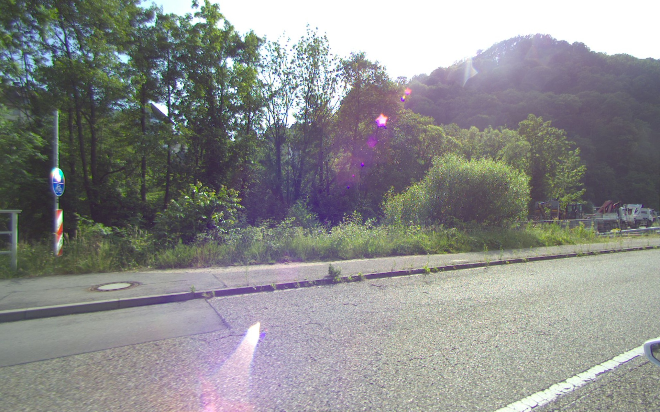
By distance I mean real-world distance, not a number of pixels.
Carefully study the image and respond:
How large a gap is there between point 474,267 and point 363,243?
302 centimetres

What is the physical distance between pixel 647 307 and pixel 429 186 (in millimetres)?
11141

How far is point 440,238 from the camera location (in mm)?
11214

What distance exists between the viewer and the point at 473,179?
15393 mm

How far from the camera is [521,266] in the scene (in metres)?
8.69

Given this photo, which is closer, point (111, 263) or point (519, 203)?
point (111, 263)

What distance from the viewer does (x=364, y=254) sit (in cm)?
930

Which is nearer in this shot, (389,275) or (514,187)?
(389,275)

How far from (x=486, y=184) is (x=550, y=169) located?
1594 inches

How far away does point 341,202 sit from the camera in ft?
70.8

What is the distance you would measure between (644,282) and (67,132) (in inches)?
963

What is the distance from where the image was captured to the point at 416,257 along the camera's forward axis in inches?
359

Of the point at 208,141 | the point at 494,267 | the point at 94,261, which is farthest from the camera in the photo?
the point at 208,141

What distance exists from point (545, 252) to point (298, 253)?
7.89 m

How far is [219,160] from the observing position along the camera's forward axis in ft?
59.3

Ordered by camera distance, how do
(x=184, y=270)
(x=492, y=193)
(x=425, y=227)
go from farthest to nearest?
(x=492, y=193), (x=425, y=227), (x=184, y=270)

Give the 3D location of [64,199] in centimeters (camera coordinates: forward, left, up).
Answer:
(1444, 1145, 35)

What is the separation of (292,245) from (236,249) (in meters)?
1.42

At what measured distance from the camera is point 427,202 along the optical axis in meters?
14.4

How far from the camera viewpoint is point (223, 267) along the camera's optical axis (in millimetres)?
7340

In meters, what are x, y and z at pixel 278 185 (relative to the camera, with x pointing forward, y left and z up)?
(21.98, 3.49, 1.43)

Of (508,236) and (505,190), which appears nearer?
(508,236)

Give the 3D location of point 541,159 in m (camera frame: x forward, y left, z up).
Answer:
(44.74, -27.70, 6.21)
